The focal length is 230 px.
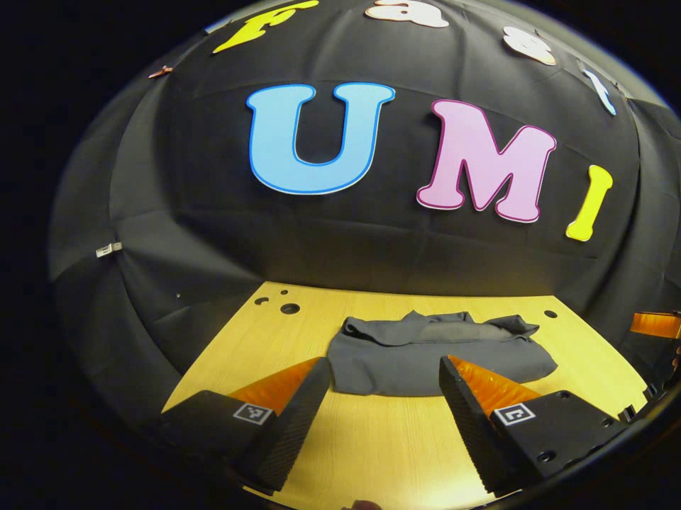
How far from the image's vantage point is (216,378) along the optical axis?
0.336m

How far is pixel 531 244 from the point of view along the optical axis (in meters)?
0.488

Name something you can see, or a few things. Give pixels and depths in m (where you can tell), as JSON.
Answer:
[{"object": "garment", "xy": [437, 350], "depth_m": 0.416}, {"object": "pale wooden table", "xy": [386, 453]}]

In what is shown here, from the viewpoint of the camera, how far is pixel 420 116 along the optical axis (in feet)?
1.266

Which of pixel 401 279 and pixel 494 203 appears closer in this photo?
pixel 494 203

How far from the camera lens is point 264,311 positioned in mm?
582

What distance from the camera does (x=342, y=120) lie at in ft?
1.341

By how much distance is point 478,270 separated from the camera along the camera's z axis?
567mm

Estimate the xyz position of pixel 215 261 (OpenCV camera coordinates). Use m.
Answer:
(-0.396, 0.020, 0.636)

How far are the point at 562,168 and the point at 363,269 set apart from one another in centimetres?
68.7

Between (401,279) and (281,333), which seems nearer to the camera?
(281,333)

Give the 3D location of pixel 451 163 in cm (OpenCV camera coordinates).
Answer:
(23.7, -23.9, 42.5)

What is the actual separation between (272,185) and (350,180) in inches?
7.16

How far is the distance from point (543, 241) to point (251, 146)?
2.772ft

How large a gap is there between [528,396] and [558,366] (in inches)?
21.09

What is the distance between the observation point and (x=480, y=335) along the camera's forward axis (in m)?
0.435

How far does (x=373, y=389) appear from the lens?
33.8 centimetres
